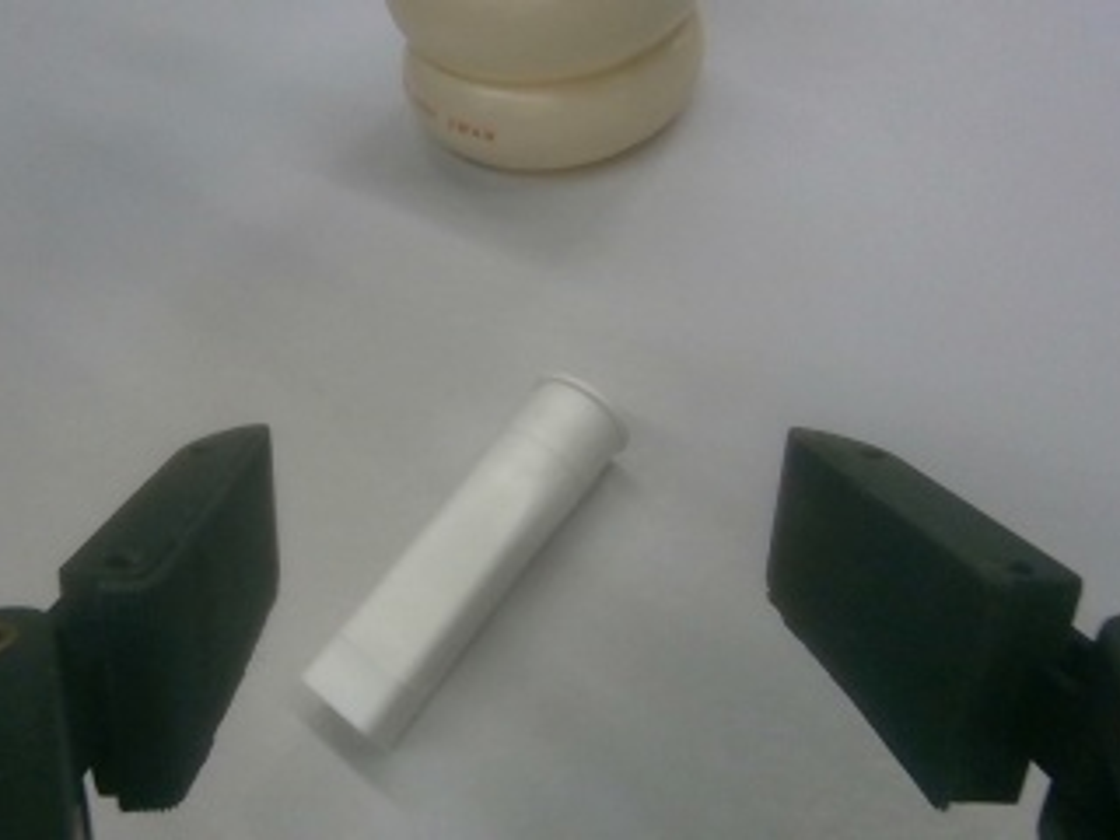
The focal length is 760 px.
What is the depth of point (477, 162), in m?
0.266
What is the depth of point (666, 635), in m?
0.165
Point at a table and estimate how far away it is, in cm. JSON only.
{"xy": [936, 264], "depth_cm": 21.1}
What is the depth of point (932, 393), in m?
0.188
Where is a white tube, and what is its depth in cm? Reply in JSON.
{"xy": [467, 558], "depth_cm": 15.9}
